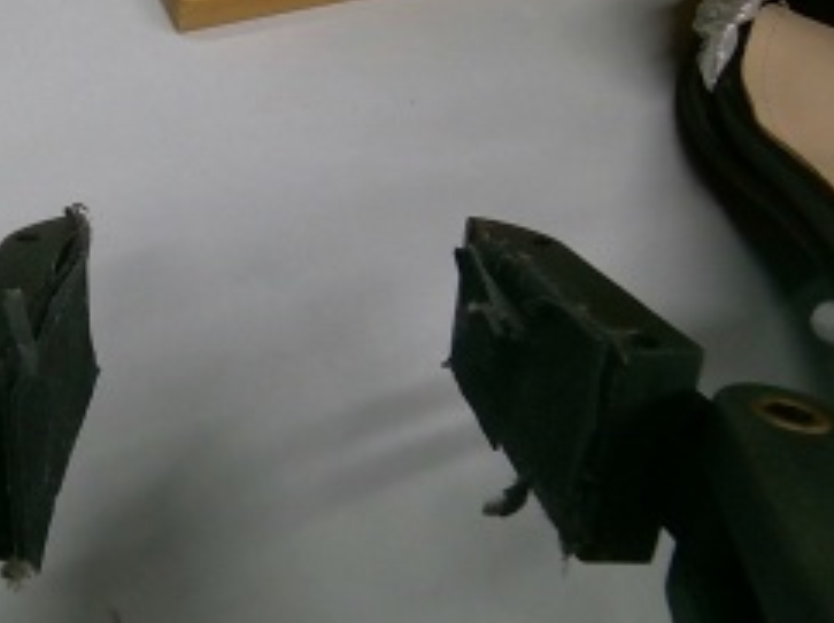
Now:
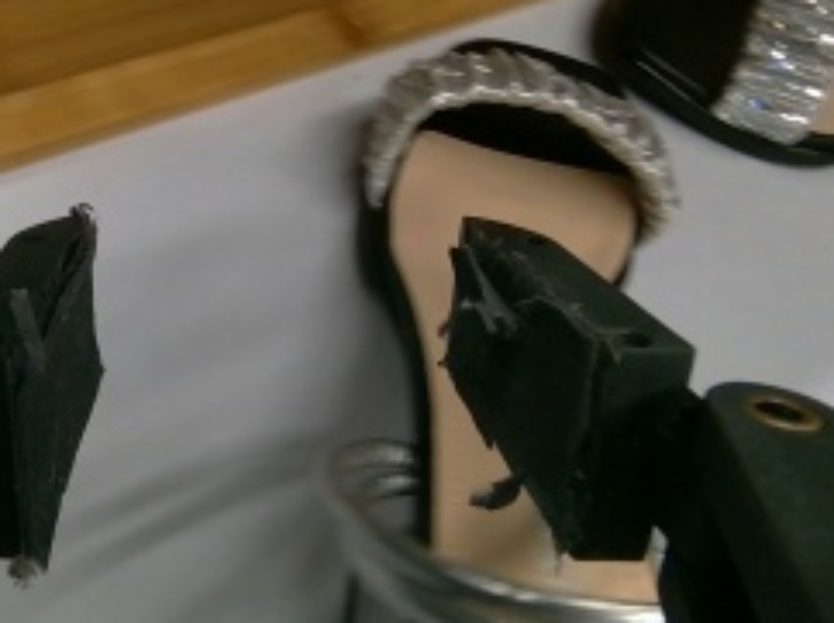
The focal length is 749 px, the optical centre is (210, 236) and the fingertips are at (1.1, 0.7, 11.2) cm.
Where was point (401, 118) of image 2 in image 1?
out of view
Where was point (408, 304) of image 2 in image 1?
[785, 193]
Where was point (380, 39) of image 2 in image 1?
out of view
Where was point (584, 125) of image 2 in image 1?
out of view
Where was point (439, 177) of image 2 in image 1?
[804, 52]
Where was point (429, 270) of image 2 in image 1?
[823, 157]
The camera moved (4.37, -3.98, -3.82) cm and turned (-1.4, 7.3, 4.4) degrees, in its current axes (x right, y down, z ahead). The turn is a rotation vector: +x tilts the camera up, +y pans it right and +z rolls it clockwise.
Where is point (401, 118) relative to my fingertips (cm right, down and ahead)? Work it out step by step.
Match in image 1: out of view, so can't triangulate
Depth ≈ 22.8 cm
Right of the camera = (x - centre x) · depth / focal length = (401 - 210) · 22.8 / 749 = 5.8 cm
Down from the camera = (y - centre y) · depth / focal length = (118 - 236) · 22.8 / 749 = -3.6 cm
Offset = (right, down, depth) - fingertips = (5.8, -3.6, 22.8) - (1.1, 0.7, 11.2) = (4.7, -4.3, 11.6) cm
Is that point where the fingertips would close? no
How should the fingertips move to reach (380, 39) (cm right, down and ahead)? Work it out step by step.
Match in image 1: out of view, so can't triangulate
Depth ≈ 27.2 cm
Right of the camera = (x - centre x) · depth / focal length = (380 - 210) · 27.2 / 749 = 6.2 cm
Down from the camera = (y - centre y) · depth / focal length = (39 - 236) · 27.2 / 749 = -7.2 cm
Offset = (right, down, depth) - fingertips = (6.2, -7.2, 27.2) - (1.1, 0.7, 11.2) = (5.1, -7.9, 16.0) cm
Is that point where the fingertips would close? no
